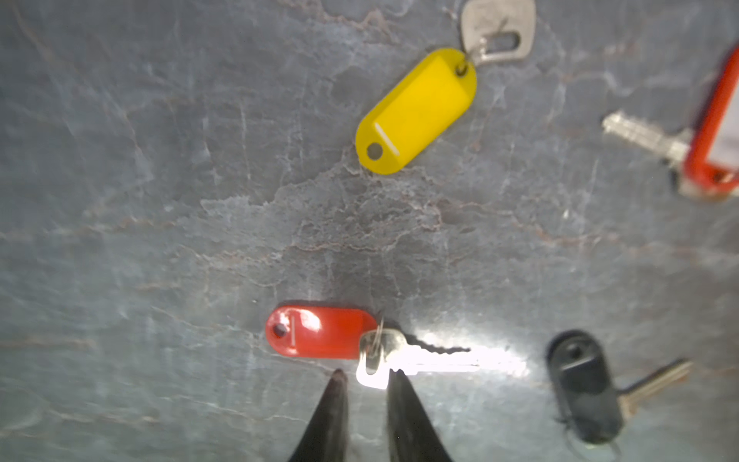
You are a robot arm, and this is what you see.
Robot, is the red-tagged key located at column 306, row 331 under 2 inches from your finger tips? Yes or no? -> Yes
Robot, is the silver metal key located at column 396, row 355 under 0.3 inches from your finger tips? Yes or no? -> No
